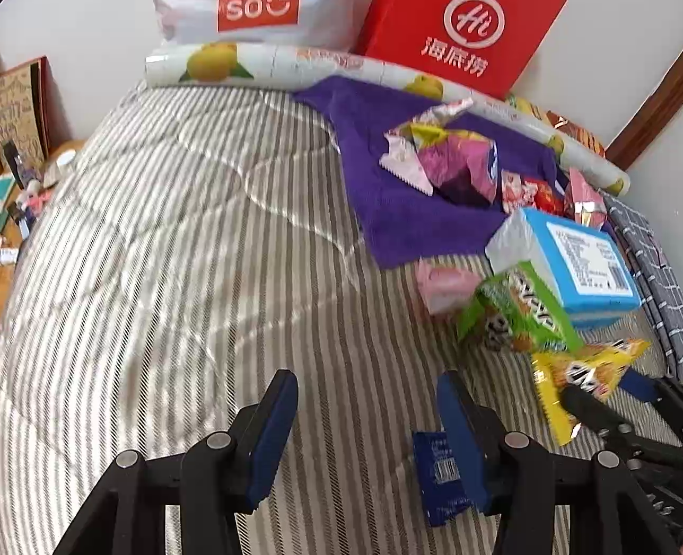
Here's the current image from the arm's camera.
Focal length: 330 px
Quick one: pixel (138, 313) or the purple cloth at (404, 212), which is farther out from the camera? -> purple cloth at (404, 212)
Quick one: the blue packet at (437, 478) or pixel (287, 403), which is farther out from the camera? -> blue packet at (437, 478)
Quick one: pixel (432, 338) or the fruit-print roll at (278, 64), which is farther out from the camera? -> fruit-print roll at (278, 64)
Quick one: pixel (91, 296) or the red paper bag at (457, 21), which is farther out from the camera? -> red paper bag at (457, 21)
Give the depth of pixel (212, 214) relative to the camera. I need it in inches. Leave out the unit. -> 8
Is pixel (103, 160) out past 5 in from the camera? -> Yes.
